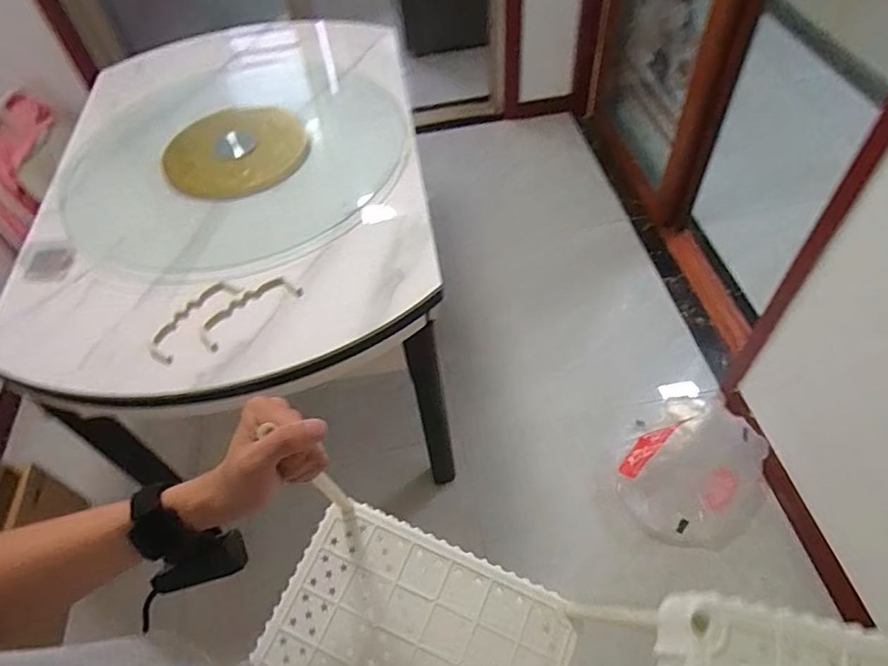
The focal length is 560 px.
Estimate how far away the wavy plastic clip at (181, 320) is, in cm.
100.6
